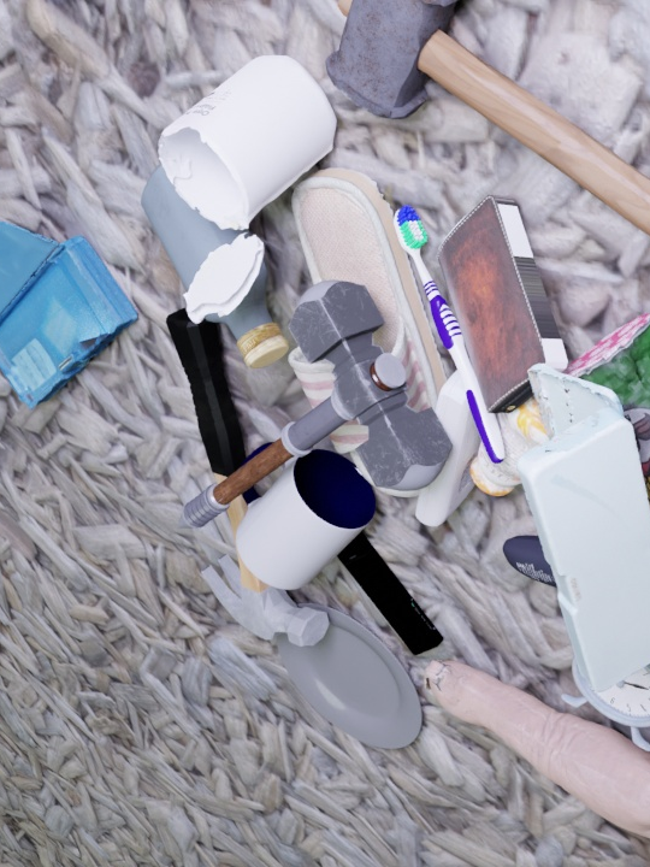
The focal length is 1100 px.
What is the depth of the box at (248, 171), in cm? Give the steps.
Edge pixels: (318, 85), (187, 310)
Actual span ≈ 17.0 cm
Apparent span = √((318 − 187)² + (310 − 85)²) = 260 px
Distance = focal length × actual span / apparent span = 1100 × 17.0 / 260 = 71.9 cm
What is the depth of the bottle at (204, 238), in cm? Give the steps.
Edge pixels: (148, 179), (286, 353)
Actual span ≈ 16.5 cm
Apparent span = √((286 − 148)² + (353 − 179)²) = 222 px
Distance = focal length × actual span / apparent span = 1100 × 16.5 / 222 = 81.8 cm
